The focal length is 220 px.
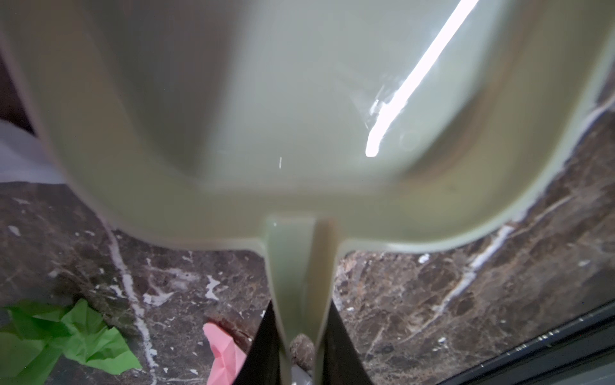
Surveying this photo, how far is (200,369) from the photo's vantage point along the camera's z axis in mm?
169

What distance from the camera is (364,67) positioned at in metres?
0.062

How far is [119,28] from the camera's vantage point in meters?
0.060

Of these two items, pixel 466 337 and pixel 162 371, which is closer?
pixel 466 337

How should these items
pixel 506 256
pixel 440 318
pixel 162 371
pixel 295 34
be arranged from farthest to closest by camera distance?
pixel 162 371
pixel 440 318
pixel 506 256
pixel 295 34

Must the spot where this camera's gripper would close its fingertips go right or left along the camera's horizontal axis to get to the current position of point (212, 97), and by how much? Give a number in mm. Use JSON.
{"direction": "left", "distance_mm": 27}

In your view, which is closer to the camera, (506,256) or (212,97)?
(212,97)

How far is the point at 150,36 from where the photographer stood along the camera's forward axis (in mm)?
61

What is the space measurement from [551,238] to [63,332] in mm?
246

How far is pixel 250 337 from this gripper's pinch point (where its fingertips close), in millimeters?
71

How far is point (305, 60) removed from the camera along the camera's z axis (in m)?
0.062

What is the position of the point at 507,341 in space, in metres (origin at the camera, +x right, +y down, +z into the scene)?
(0.125, 0.088, 0.131)

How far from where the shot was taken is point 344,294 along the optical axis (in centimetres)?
11.5

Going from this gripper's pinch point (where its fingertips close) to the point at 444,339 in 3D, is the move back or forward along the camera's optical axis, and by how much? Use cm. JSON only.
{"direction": "forward", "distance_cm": 3.8}

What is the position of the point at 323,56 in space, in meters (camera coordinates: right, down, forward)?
(0.006, -0.035, 0.062)

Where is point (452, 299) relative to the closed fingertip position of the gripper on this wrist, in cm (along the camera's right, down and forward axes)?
(8.0, 0.4, 1.9)

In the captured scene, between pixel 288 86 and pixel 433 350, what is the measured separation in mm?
172

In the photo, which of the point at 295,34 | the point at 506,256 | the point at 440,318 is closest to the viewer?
the point at 295,34

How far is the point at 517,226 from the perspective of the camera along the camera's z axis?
0.088 meters

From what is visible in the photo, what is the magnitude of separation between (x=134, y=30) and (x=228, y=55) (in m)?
0.026

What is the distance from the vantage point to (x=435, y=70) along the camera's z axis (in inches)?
2.44

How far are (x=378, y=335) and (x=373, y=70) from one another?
0.140 meters

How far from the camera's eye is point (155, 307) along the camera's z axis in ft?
0.424

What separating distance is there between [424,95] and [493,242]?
0.072 m

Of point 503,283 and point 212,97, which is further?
point 503,283

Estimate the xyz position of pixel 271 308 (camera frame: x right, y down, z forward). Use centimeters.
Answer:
(-1.1, 4.3, 8.1)

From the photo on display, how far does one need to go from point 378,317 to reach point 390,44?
0.126m
